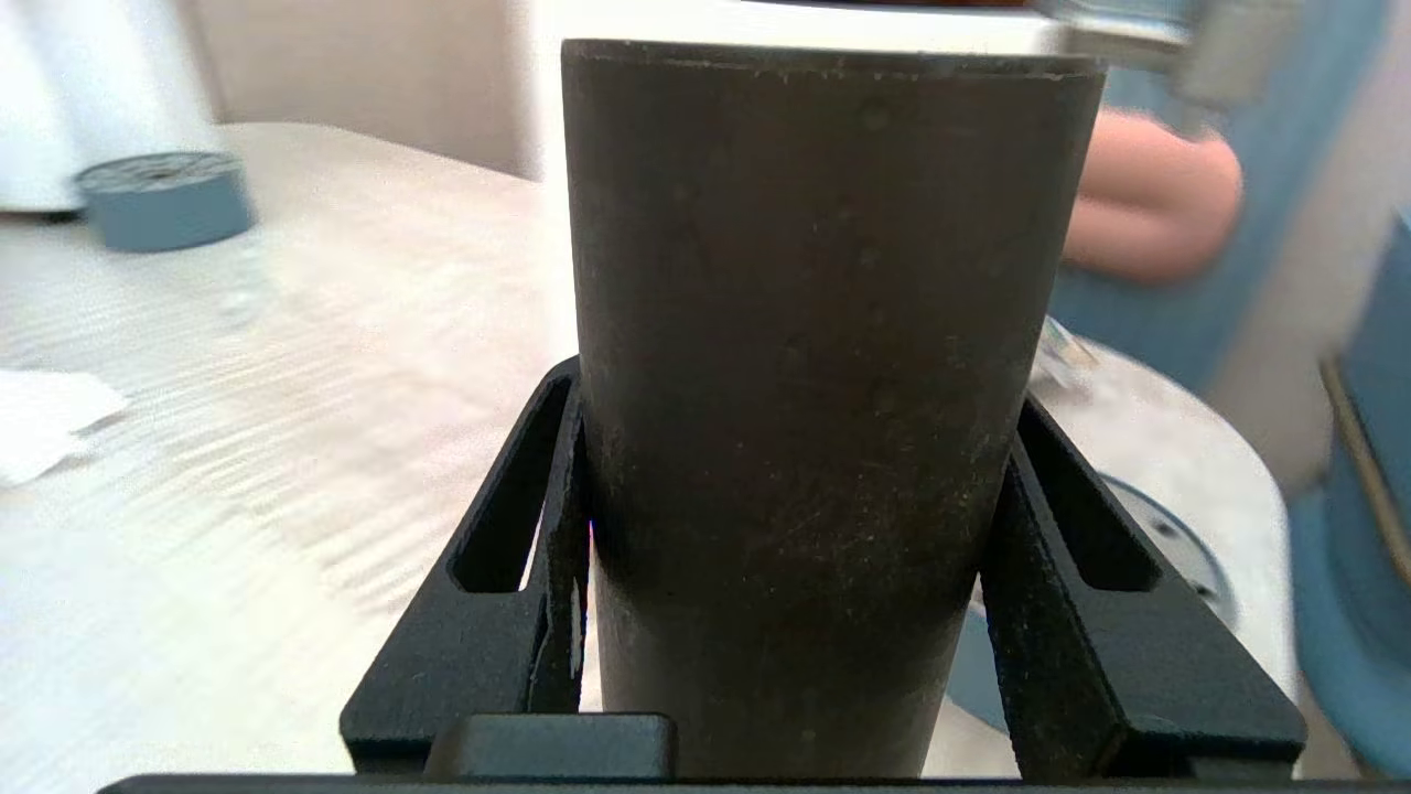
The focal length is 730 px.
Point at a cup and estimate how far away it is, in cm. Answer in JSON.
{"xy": [820, 364], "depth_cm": 6.6}
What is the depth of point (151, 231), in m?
0.64
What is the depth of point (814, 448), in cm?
7.1
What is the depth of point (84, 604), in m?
0.34
